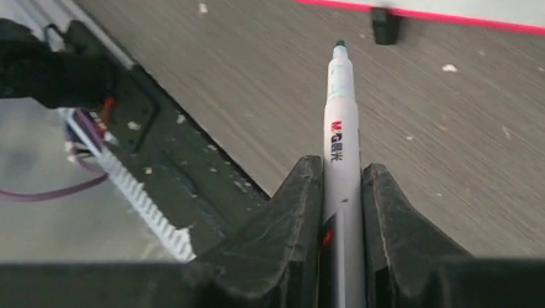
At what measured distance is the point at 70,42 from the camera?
69.8 centimetres

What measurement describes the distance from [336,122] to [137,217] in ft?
1.697

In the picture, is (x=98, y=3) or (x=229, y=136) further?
(x=98, y=3)

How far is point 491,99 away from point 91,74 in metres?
0.435

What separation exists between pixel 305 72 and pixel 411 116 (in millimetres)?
112

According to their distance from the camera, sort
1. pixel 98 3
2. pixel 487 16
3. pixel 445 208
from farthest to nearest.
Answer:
pixel 98 3, pixel 445 208, pixel 487 16

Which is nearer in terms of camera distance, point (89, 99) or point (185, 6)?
point (185, 6)

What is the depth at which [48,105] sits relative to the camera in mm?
589

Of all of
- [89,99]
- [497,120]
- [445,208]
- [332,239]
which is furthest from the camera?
[89,99]

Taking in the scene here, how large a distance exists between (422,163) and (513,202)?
0.075 metres

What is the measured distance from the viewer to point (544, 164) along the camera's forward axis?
1.130 ft

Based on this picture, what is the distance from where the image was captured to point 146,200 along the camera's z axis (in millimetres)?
618

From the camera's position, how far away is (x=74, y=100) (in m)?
0.609

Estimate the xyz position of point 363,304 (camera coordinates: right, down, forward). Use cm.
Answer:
(1.8, 2.9, 10.4)

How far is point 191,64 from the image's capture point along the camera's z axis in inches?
22.49

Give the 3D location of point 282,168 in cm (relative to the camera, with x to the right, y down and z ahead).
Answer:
(1.1, 1.2, 49.6)

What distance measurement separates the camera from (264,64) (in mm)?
506

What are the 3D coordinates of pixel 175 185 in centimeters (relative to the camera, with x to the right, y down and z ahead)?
(-9.9, 3.2, 58.7)

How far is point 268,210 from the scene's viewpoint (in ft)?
0.360

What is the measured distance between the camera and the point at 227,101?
0.539 metres

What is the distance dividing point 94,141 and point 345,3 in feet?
1.285

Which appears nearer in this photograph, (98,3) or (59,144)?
(98,3)

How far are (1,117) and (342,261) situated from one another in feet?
2.711
